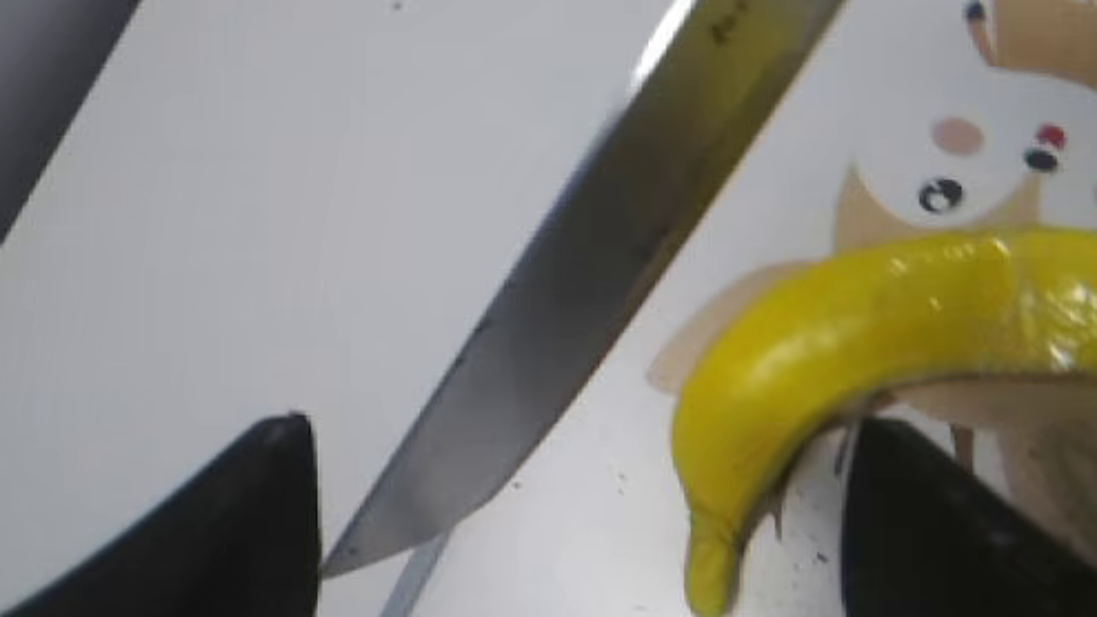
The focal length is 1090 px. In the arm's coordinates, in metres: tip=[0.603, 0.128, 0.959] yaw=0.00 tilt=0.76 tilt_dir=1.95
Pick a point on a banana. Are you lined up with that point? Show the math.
Banana: at (1020, 300)
Spot straight below the gripper: (800, 557)
Gap right in the picture: about 0.057 m
Gap up in the picture: about 0.056 m
Picture right, in the arm's axes = (cos(yaw), sin(yaw)) = (cos(0.00), sin(0.00)) = (1.000, 0.000)
Picture up, in the arm's axes = (-sin(yaw), cos(yaw)) = (0.000, 1.000)
Move = gap right * picture right + gap up * picture up = 0.057 * (1.000, 0.000) + 0.056 * (0.000, 1.000) = (0.057, 0.056) m
Goal = tip + move = (0.603, 0.128) + (0.057, 0.056) = (0.660, 0.184) m
Distance to move = sqrt(0.057^2 + 0.056^2) = 0.080 m
Lined up (within 0.02 m)? 0.080 >= 0.02, so no
